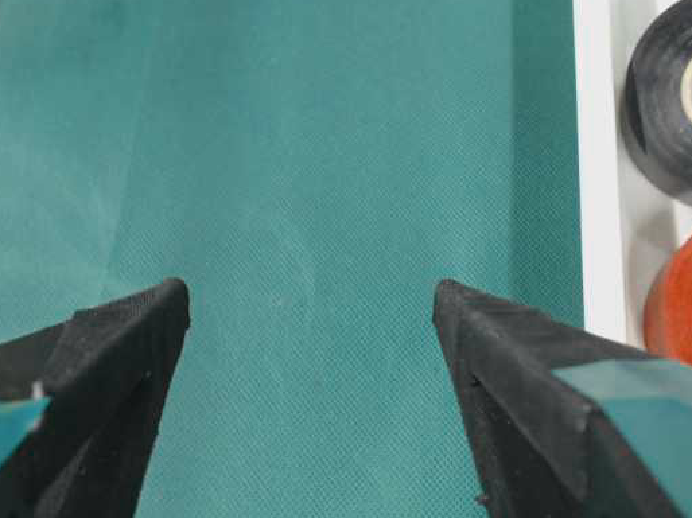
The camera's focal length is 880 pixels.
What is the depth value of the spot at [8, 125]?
roughly 0.299 m
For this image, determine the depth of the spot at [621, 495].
roughly 0.083 m
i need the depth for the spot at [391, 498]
roughly 0.252 m
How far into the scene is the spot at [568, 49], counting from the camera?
roughly 0.313 m
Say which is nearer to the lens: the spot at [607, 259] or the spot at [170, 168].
the spot at [607, 259]
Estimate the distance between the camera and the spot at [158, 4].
roughly 0.319 m
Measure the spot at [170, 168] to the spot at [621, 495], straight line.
roughly 0.232 m
